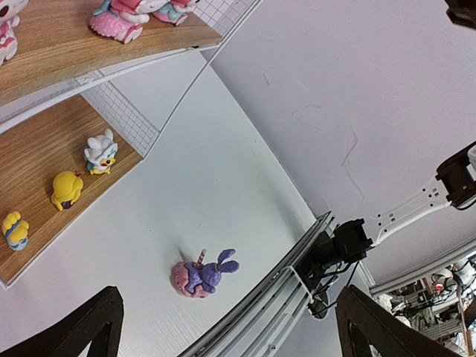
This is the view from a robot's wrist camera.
If I poke the yellow toy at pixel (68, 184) on its right side, will it slide toward the centre of the photo?
[A] no
[B] yes
-> A
Would a left-to-right scan of this photo reach the yellow toy before the purple bunny?
[A] no
[B] yes
-> B
